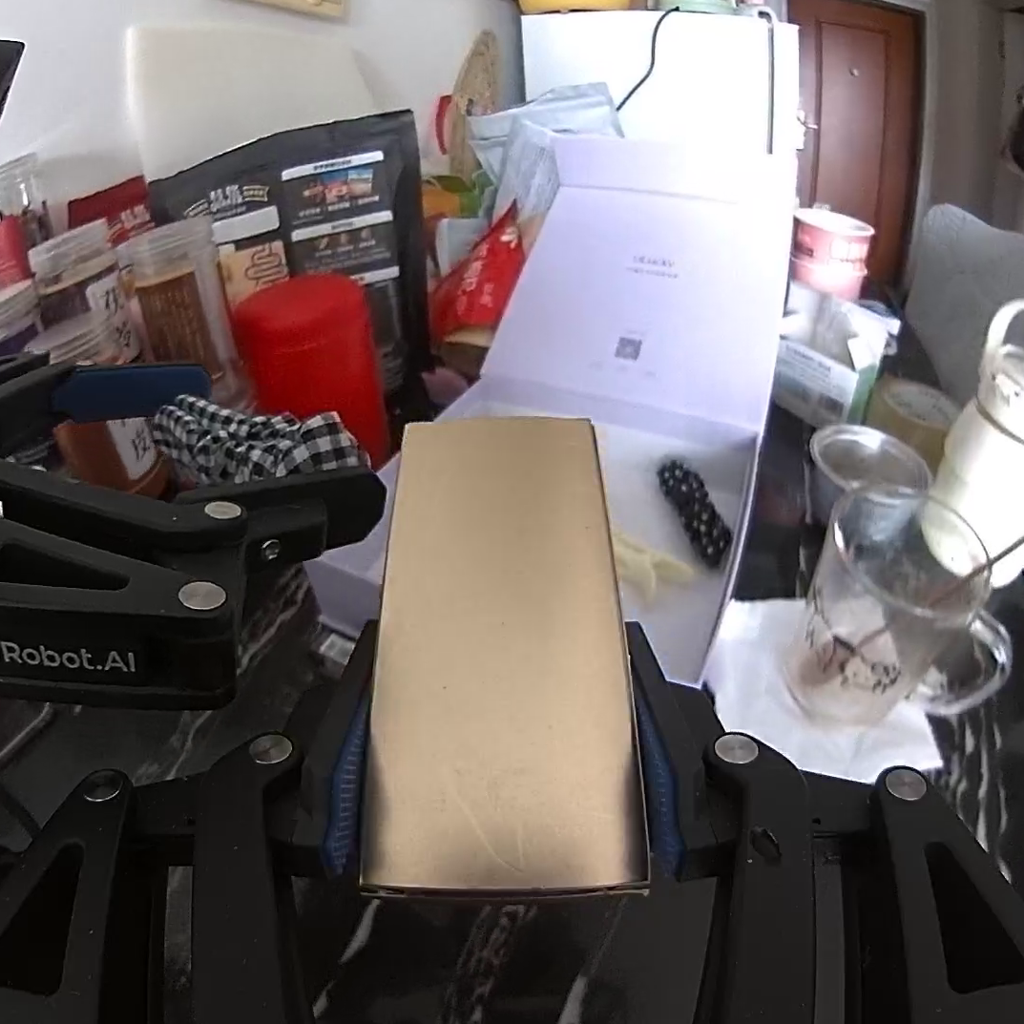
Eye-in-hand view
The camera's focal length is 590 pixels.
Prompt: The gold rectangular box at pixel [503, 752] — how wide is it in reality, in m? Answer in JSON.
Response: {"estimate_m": 0.044}

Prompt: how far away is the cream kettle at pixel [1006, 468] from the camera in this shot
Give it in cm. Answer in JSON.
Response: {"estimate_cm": 26.6}

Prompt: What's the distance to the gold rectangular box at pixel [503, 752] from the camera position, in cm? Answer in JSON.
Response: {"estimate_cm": 8.7}

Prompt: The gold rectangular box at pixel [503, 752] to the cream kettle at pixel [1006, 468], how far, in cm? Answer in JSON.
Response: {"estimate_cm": 36.3}

